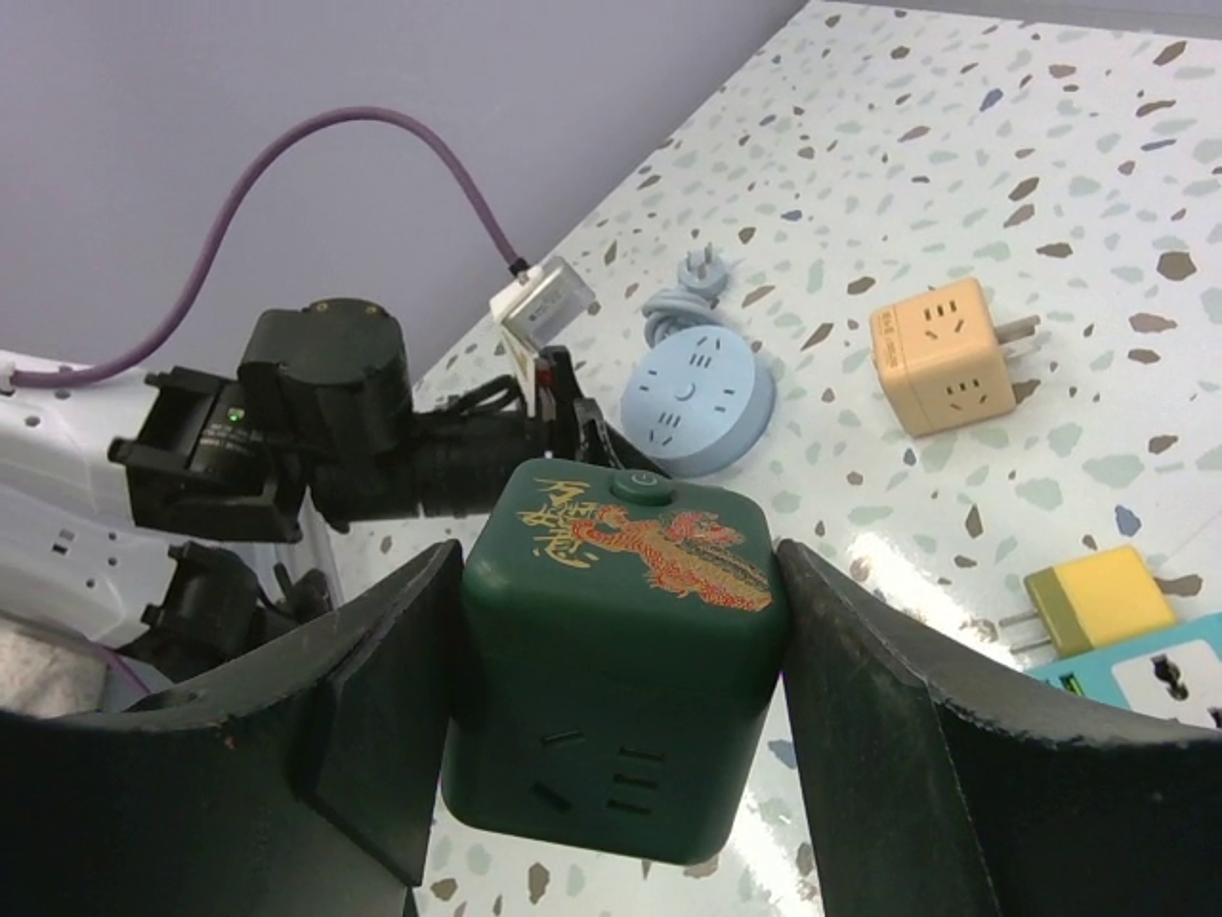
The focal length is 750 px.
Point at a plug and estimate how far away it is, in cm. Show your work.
Pixel: (940, 362)
Edge pixels: (880, 381), (1034, 330)
Span in pixels = √((1034 - 880)² + (381 - 330)²) = 162 px
True span ≈ 8.6 cm
Distance from the camera = focal length · true span / span in pixels = 750 · 8.6 / 162 = 39.8 cm
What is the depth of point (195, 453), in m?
0.36
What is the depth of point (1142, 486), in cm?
34.0
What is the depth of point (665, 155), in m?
0.73
